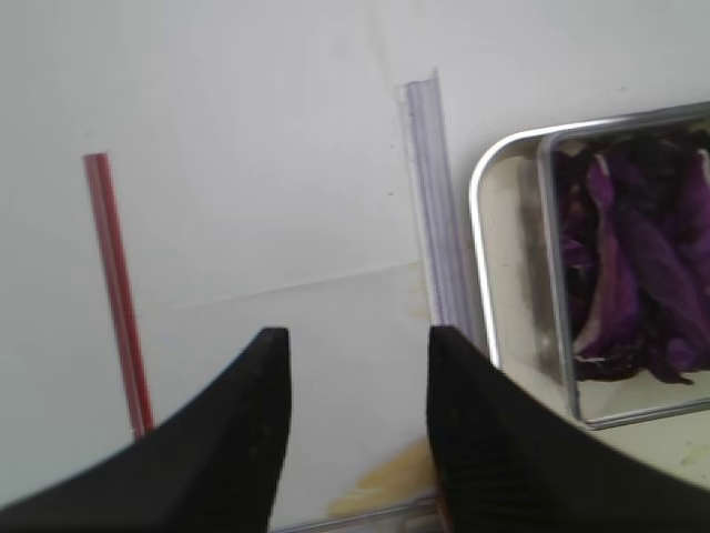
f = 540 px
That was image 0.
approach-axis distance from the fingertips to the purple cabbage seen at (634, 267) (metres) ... 0.130
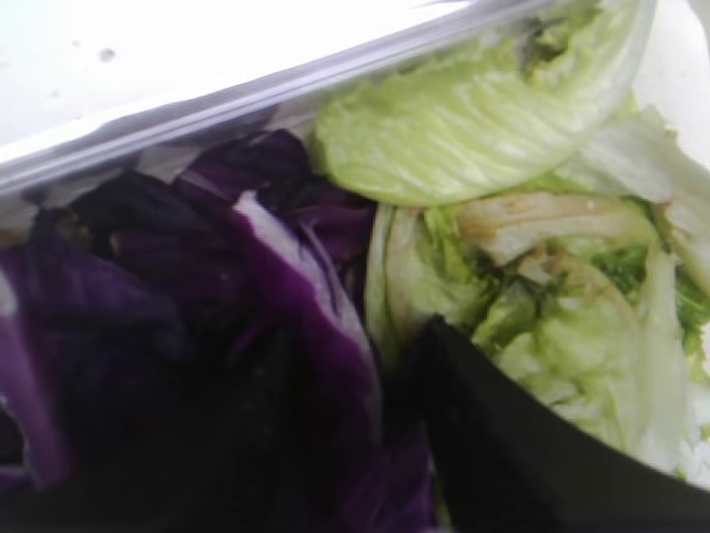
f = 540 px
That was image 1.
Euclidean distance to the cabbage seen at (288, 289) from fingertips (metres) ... 0.025
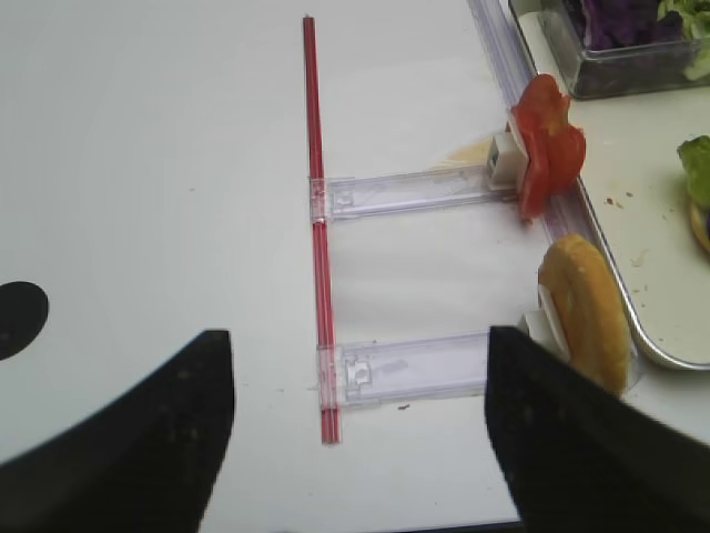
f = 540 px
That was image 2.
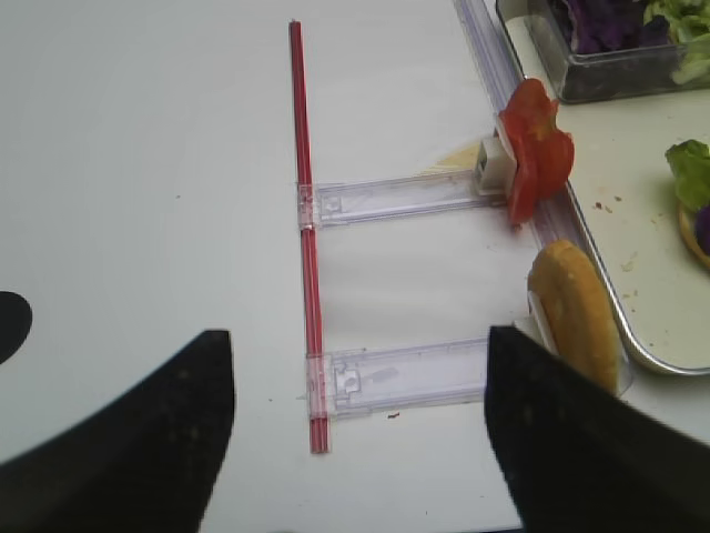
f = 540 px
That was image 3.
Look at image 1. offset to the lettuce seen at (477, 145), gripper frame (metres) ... 0.025 to the right, then 0.047 up, then 0.012 forward
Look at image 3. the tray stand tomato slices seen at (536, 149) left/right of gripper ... right
